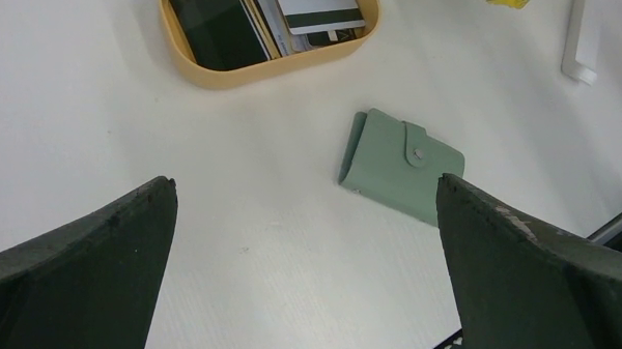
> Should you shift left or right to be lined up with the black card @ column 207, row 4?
left
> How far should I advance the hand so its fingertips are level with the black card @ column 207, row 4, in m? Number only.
0.240
